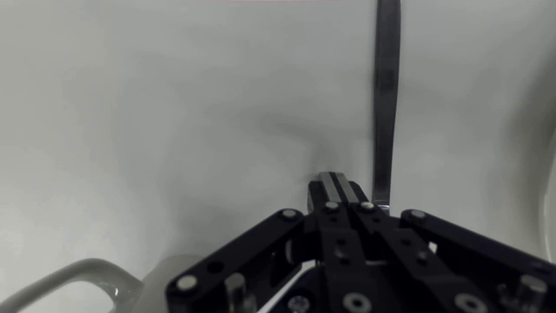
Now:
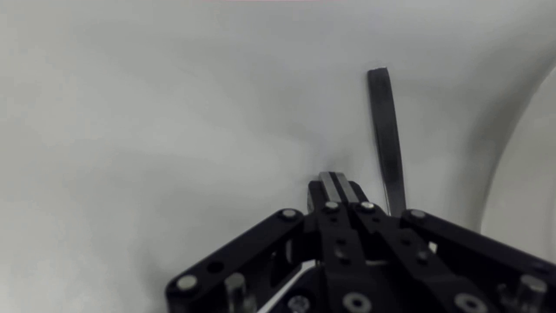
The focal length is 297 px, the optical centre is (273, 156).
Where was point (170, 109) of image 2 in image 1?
[217, 14]
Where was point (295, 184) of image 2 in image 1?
[345, 109]
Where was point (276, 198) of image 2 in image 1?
[323, 124]
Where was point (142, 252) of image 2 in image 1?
[170, 176]
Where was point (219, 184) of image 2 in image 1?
[262, 104]
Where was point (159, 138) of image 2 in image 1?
[201, 47]
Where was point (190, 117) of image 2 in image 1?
[238, 24]
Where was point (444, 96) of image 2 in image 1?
[518, 19]
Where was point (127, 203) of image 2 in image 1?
[158, 120]
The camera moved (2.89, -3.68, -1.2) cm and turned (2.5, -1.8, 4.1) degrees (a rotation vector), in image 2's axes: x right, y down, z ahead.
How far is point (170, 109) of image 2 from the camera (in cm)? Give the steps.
In image 1: (217, 14)
Lens distortion: small
With the camera's turn undone = (217, 14) rotated by (-2.5, 1.8, -4.1) degrees = (218, 34)
Disparity in y = 34 - 109 = -75 px
Pixels from centre = 34 - 156 = -122 px
Depth = (focal length · move down - pixels from centre · move ahead) / disparity = (297 · (-3.68) - (-122) · (-1.2)) / (-75) = (-1092.96 - 146.4) / (-75) = -1239.36 / (-75) = 16.5 cm
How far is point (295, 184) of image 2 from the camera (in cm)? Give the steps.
In image 1: (345, 109)
Lens distortion: small
With the camera's turn undone = (345, 109) rotated by (-2.5, 1.8, -4.1) degrees = (351, 117)
Disparity in y = 117 - 184 = -67 px
Pixels from centre = 117 - 156 = -39 px
Depth = (focal length · move down - pixels from centre · move ahead) / disparity = (297 · (-3.68) - (-39) · (-1.2)) / (-67) = (-1092.96 - 46.8) / (-67) = -1139.76 / (-67) = 17.0 cm
